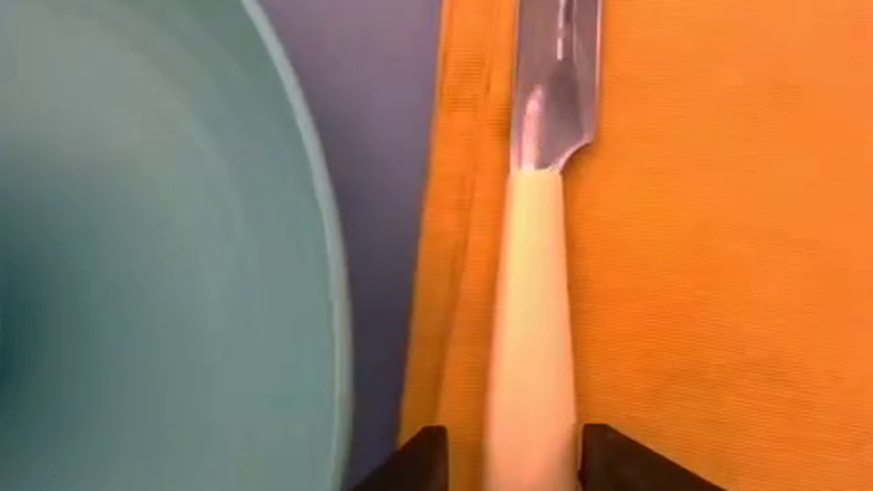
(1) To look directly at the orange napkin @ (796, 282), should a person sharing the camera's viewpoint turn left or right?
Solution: Right
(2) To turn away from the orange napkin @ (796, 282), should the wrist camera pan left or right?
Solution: Left
